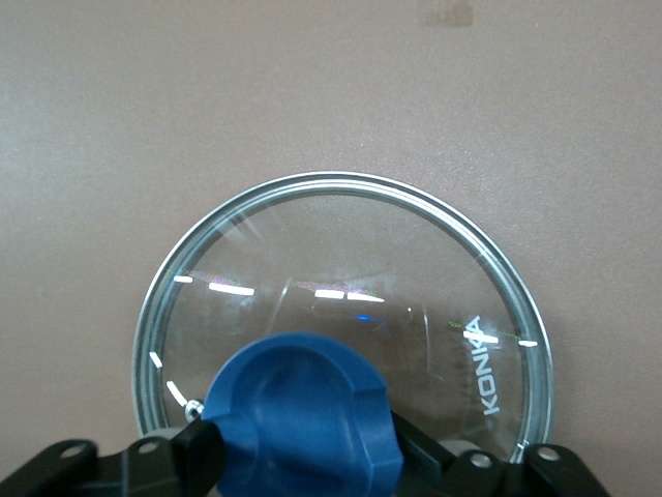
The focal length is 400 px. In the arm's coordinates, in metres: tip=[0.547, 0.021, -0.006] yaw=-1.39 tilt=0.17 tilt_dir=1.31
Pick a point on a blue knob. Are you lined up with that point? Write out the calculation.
Blue knob: at (298, 416)
Spot straight below the gripper: (309, 404)
Offset right in the image ≈ 0.008 m, ignoring height (the point only appears left of the landing spot because of the viewpoint)
Offset up in the image ≈ 0.015 m, ignoring height (the point only appears below the landing spot because of the viewpoint)
Image right, in the arm's axes = (cos(yaw), sin(yaw)) = (cos(-1.39), sin(-1.39)) = (0.180, -0.984)
Image up, in the arm's axes = (-sin(yaw), cos(yaw)) = (0.984, 0.180)
Move = offset right × image right + offset up × image up = 0.008 × (0.180, -0.984) + 0.015 × (0.984, 0.180) = (0.016, -0.005) m
Target = tip + move = (0.547, 0.021) + (0.016, -0.005) = (0.563, 0.016) m
Distance to move = √(0.016² + (-0.005)²) = 0.017 m
Lined up (within 0.02 m)? 0.017 < 0.02, so yes
